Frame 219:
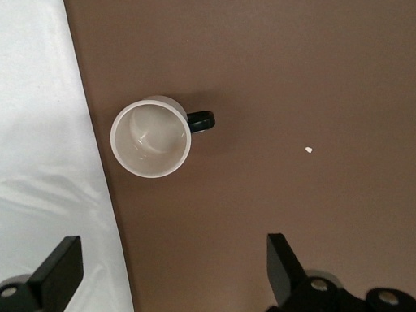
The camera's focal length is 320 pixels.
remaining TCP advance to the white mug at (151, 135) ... 0.298 m
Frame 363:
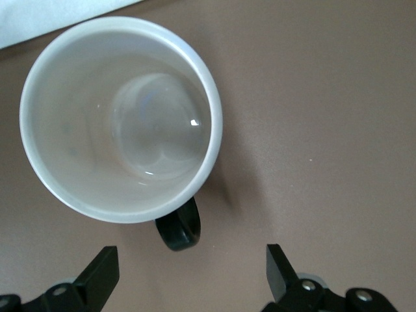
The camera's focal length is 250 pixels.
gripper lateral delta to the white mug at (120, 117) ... Left by 0.060 m
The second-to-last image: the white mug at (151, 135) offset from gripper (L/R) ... Left by 0.051 m
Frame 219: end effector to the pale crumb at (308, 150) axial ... 0.296 m
